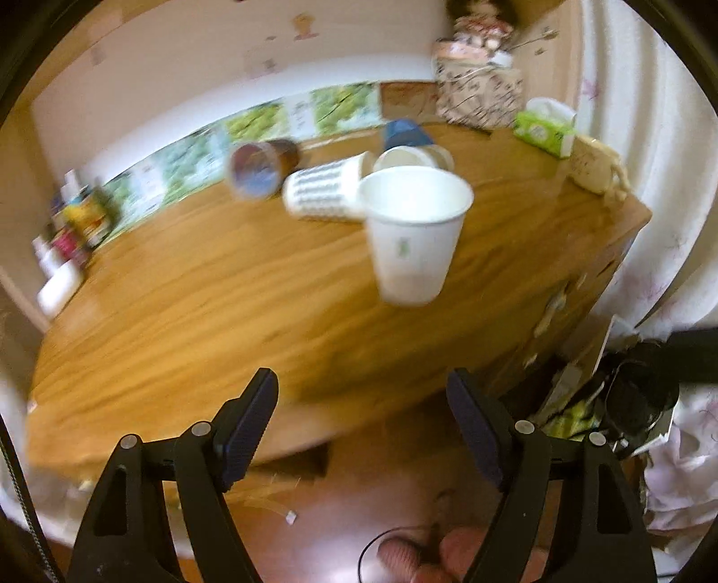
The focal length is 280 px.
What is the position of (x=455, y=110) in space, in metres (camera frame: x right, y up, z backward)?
(0.222, 0.435, -0.499)

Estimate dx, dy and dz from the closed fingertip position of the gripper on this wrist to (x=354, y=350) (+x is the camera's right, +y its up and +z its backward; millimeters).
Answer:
(-3, 0, -57)

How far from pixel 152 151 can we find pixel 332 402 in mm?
594

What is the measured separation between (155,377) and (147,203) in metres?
0.47

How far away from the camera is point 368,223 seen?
155 millimetres

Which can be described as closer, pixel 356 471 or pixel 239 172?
pixel 239 172

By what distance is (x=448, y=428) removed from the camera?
77.9 centimetres

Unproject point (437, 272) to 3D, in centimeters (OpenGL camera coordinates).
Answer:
(5.2, 1.8, -17.7)

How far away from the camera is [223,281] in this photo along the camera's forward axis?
0.25 metres

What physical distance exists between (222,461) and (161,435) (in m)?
0.15

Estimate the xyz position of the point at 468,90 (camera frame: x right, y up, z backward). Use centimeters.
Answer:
(23.3, 44.6, -42.9)

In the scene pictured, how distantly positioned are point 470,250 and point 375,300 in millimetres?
104

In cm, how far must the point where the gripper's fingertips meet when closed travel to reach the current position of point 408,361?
6.2

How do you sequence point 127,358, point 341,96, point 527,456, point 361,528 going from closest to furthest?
point 527,456 < point 127,358 < point 341,96 < point 361,528

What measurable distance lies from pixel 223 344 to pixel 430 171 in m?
0.20

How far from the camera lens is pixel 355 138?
18.52 inches

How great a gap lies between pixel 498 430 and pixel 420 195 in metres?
0.15

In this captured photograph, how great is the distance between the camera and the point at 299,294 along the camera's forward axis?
8.88 inches

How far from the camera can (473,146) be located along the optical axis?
41.1cm

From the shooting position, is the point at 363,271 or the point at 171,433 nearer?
the point at 171,433

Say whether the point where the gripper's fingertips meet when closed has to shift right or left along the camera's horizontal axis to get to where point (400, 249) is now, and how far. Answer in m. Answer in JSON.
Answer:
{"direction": "right", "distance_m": 0.024}

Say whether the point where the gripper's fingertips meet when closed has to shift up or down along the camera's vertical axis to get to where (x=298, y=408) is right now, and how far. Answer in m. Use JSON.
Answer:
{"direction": "down", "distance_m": 0.040}

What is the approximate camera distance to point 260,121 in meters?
0.46

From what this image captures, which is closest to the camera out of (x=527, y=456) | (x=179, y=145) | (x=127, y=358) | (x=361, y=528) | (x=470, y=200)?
(x=527, y=456)

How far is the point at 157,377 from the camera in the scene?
185mm

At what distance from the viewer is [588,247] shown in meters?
0.23

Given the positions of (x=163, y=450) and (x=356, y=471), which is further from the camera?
(x=356, y=471)
